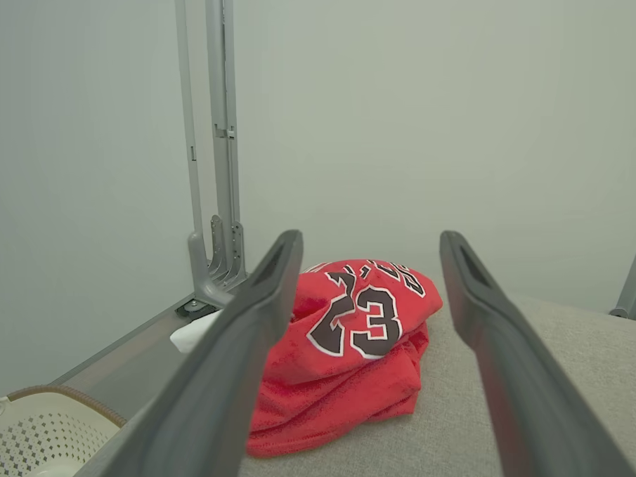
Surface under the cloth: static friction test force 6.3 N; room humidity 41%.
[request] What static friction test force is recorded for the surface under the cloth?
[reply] 6.3 N
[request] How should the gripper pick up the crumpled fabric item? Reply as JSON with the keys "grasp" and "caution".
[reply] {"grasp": "pinch a raised fold of the cloth between the fingers and lift slowly", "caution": "avoid dragging or snagging the fabric"}
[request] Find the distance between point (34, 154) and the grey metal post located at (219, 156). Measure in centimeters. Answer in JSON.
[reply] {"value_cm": 45.4}
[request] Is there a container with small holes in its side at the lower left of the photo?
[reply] Yes, a perforated container is partly visible there.
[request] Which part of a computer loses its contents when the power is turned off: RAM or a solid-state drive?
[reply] RAM
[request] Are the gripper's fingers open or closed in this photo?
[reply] Open
